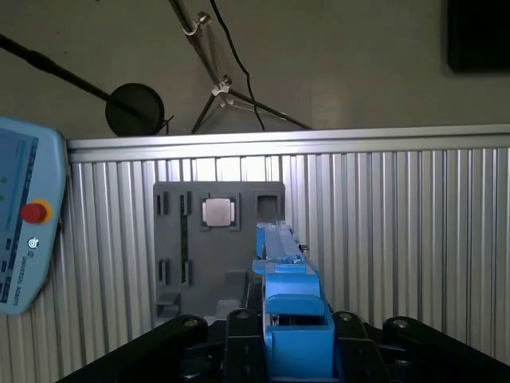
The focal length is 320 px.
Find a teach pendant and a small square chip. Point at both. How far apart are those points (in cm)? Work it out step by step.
Teach pendant: pixel (24, 224), depth ~ 46.2 cm
Small square chip: pixel (220, 212), depth ~ 47.9 cm
Difference across the image ~ 29.0 cm
Depth difference = 47.9 - 46.2 = 1.7 cm
Straight-line distance = sqrt(difference across the image**2 + depth difference**2) = sqrt(29.0**2 + 1.7**2) = 29.0 cm
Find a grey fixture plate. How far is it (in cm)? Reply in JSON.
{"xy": [171, 239], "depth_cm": 49.3}
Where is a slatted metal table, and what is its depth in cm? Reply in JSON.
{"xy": [398, 239], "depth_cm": 50.3}
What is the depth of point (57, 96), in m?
1.29
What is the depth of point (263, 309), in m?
0.12
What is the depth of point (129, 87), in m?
1.24
